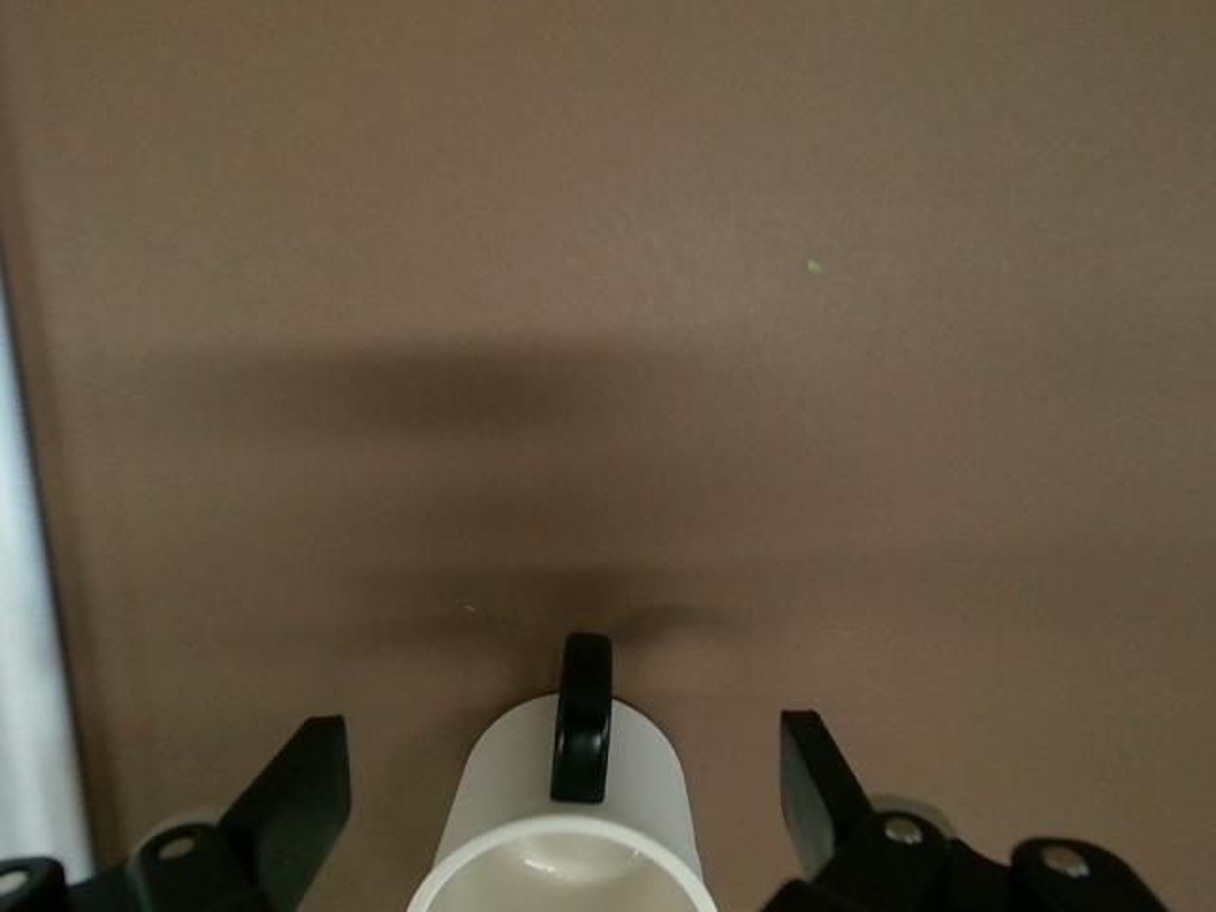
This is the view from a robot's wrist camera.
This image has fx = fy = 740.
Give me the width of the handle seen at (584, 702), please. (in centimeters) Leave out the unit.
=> 1.6
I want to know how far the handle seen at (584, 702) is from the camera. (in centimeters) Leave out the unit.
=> 22.6
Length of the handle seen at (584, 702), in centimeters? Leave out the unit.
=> 5.6
